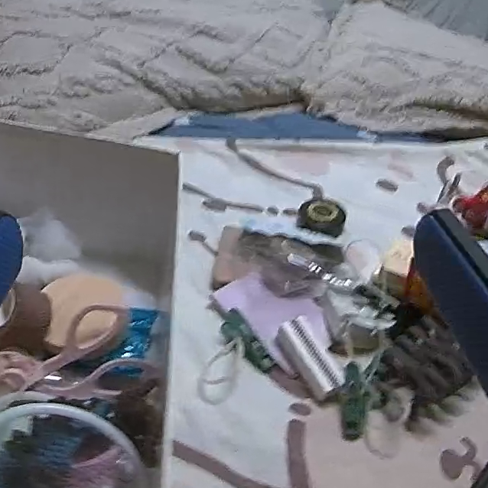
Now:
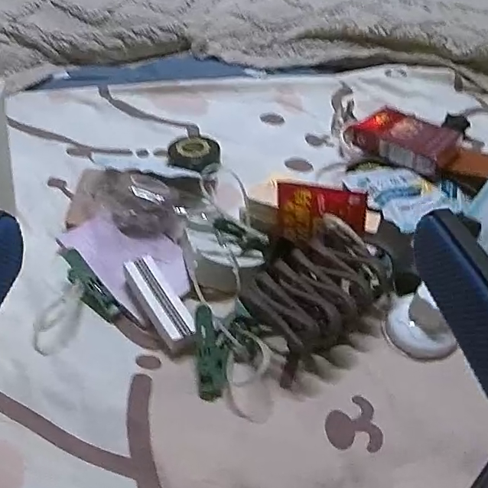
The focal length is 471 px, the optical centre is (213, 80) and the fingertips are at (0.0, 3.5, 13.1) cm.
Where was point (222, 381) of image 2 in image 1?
[363, 425]
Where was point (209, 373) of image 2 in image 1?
[355, 419]
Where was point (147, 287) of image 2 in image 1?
[300, 345]
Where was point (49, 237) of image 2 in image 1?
[198, 292]
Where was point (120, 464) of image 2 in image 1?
out of view
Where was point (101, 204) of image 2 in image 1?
[253, 266]
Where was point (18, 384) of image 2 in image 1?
[190, 430]
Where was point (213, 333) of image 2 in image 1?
[359, 386]
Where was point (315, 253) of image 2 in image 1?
[438, 318]
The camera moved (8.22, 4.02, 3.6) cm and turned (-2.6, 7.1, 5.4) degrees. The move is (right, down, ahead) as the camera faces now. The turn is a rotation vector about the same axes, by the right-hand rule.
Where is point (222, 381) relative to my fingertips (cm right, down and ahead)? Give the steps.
Same point in image 1: (363, 425)
Lens distortion: too large to triangulate
Depth ≈ 21.9 cm
Right of the camera ≈ 0.5 cm
Down from the camera ≈ 16.4 cm
From the fingertips = (right, down, depth) - fingertips = (0.5, 16.4, 21.9) - (0.0, 3.5, 13.1) = (0.5, 12.9, 8.8) cm
Between the fingers? no
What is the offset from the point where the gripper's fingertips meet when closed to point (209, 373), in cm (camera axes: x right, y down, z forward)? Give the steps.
Same point in image 1: (355, 419)
Lens distortion: too large to triangulate
Depth ≈ 21.7 cm
Right of the camera ≈ -0.2 cm
Down from the camera ≈ 15.7 cm
From the fingertips = (right, down, depth) - fingertips = (-0.2, 15.7, 21.7) - (0.0, 3.5, 13.1) = (-0.2, 12.2, 8.6) cm
Between the fingers? no
